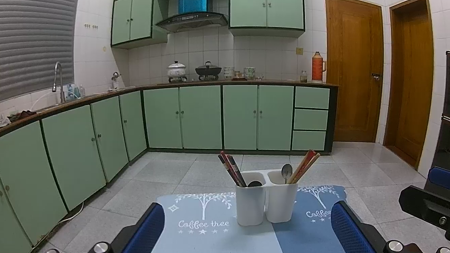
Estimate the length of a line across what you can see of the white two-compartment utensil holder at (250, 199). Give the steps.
Real span ≈ 13.5 cm
Opposite edges: (250, 225), (251, 171)
Span in pixels = √((251 - 250)² + (225 - 171)²) = 54 px
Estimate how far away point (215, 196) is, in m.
0.61
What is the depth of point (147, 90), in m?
2.07
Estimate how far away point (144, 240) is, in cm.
8.7
